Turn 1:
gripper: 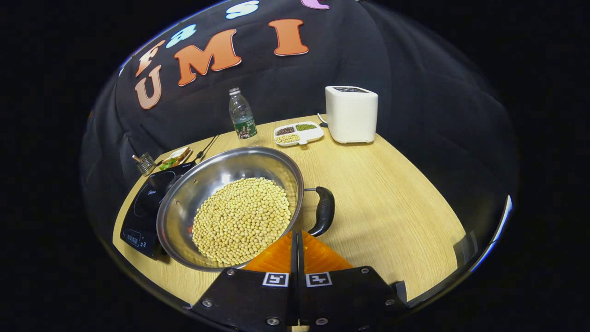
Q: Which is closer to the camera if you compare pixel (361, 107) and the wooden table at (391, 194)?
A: The wooden table at (391, 194)
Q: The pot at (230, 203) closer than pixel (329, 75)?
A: Yep
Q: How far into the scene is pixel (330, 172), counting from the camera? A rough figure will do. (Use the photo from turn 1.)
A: Approx. 0.30 m
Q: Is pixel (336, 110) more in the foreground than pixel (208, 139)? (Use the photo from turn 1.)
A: Yep
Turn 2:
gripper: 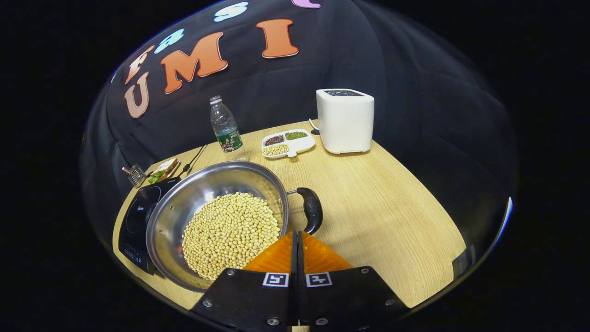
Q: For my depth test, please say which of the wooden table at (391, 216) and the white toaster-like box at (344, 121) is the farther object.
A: The white toaster-like box
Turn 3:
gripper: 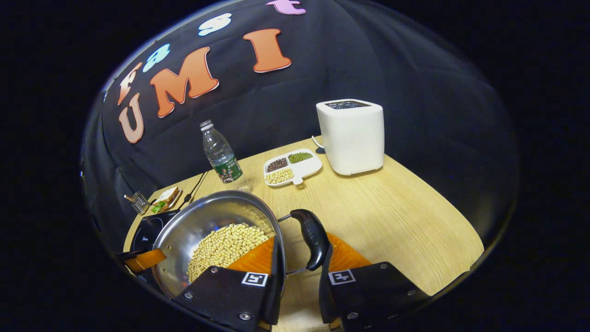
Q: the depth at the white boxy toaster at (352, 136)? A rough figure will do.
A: Approx. 0.26 m
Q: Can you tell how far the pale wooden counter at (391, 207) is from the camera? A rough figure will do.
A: Approx. 0.21 m
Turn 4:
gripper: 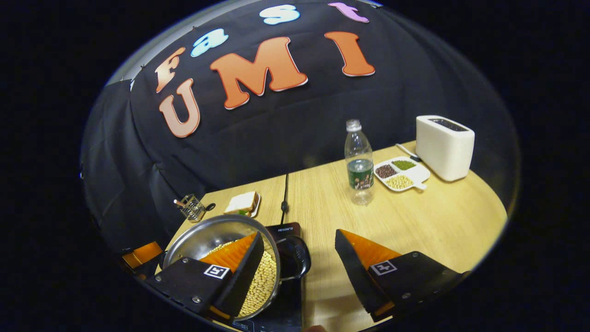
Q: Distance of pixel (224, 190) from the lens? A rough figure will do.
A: Approx. 0.64 m
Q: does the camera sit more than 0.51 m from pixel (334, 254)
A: Nope
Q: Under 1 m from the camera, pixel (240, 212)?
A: Yep
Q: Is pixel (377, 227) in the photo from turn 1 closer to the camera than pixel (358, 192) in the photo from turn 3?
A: Yep
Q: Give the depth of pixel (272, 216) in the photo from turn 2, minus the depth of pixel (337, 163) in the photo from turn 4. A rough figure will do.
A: -0.34 m
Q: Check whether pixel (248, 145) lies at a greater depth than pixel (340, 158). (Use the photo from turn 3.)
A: Yep
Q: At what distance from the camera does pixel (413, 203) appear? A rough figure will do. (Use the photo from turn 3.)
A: Approx. 0.19 m
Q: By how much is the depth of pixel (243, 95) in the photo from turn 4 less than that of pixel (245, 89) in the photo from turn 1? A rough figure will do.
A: 0.08 m
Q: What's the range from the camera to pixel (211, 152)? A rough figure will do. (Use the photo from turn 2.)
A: Approx. 0.51 m
